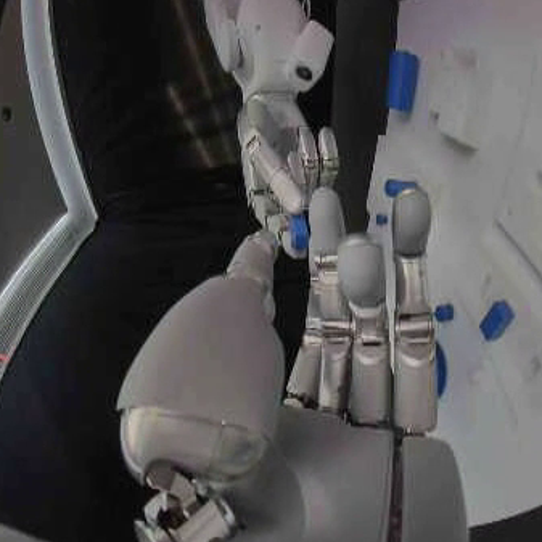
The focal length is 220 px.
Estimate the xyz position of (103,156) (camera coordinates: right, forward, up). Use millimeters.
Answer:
(-1221, 1237, 676)

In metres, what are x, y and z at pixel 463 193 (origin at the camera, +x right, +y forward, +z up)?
(0.174, 0.145, 0.058)

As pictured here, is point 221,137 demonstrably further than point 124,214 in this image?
No

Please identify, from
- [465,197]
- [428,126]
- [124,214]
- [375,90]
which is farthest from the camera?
[124,214]

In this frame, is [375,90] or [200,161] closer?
[375,90]

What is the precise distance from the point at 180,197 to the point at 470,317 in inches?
64.93

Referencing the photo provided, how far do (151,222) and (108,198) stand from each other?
46.7cm

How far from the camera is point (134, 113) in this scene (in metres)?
1.078

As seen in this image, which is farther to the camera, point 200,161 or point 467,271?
point 200,161

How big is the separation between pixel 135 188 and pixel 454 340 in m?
1.825

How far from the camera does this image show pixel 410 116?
0.213m

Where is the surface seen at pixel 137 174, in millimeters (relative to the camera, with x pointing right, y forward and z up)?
(-963, 1346, 562)

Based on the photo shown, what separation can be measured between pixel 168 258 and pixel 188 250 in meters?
0.137

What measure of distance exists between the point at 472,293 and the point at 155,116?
5.012 feet

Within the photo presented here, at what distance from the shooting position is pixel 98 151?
1.211m

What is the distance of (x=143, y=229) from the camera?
1434 millimetres

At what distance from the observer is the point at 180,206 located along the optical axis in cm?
153.4

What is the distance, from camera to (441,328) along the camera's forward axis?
7.16 inches

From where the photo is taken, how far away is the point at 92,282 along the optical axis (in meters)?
1.089

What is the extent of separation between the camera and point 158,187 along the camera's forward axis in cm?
142.5

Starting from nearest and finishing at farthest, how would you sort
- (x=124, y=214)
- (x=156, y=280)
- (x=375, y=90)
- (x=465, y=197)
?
1. (x=465, y=197)
2. (x=375, y=90)
3. (x=156, y=280)
4. (x=124, y=214)

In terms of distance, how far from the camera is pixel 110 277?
112.9 centimetres

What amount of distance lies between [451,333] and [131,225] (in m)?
1.829
